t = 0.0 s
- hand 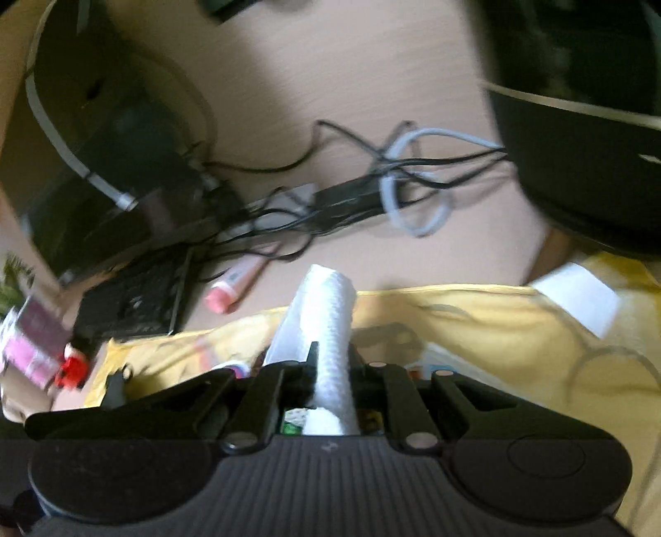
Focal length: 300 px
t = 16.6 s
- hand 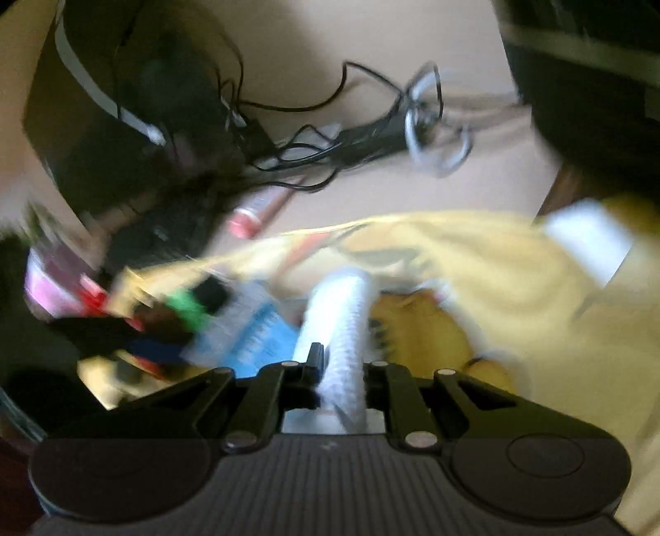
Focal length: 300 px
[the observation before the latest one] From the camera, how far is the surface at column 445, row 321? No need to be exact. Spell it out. Twenty-two centimetres
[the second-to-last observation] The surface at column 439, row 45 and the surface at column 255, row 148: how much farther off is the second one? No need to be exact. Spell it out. Sixteen centimetres
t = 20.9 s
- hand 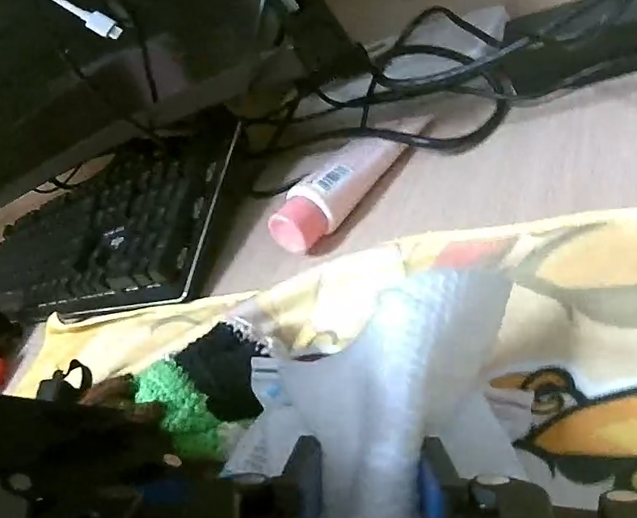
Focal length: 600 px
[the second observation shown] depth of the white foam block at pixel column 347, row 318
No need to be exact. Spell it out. Fourteen centimetres
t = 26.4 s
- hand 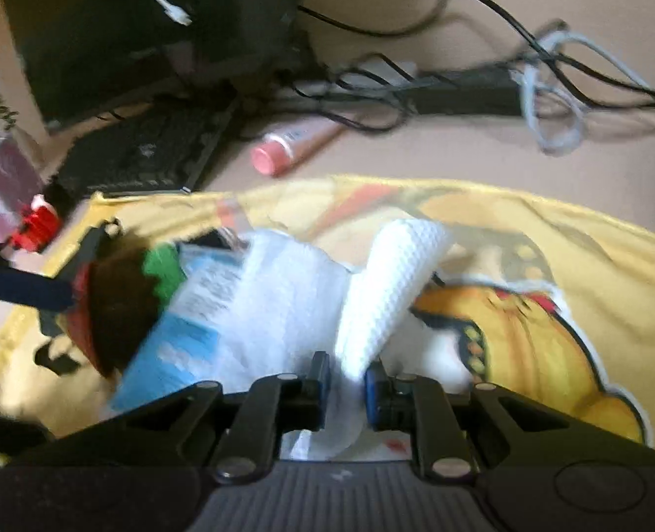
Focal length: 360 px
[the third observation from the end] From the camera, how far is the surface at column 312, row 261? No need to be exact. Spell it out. Twenty-nine centimetres
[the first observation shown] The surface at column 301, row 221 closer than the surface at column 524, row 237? No
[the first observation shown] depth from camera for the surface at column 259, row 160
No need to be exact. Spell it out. Forty-two centimetres
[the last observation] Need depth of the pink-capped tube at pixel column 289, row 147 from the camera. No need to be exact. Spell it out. Thirty-one centimetres
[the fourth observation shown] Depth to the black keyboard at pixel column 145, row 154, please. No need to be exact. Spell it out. Thirty-eight centimetres
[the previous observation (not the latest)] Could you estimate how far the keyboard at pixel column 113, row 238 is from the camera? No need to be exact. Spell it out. Forty-five centimetres
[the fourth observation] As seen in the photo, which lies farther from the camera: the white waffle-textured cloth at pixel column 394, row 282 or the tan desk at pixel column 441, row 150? The tan desk
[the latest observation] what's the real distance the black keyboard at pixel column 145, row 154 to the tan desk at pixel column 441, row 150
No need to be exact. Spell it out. Thirty-three centimetres
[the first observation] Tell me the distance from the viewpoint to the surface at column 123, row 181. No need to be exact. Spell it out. Thirty-one centimetres
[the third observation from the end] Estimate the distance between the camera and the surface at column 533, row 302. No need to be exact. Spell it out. Seventeen centimetres
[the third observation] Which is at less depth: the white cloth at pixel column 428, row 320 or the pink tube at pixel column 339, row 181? The white cloth
